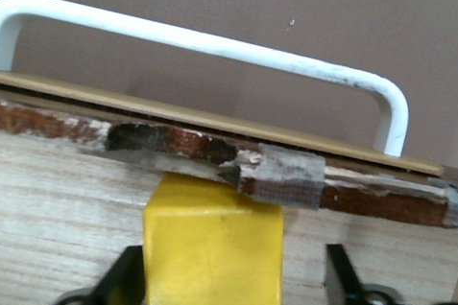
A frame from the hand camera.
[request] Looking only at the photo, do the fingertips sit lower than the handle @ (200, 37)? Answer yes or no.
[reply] Yes
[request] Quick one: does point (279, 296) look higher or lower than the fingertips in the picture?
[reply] Lower
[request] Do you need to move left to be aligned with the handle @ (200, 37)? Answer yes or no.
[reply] Yes
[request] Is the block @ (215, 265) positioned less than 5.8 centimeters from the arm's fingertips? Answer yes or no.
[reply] Yes
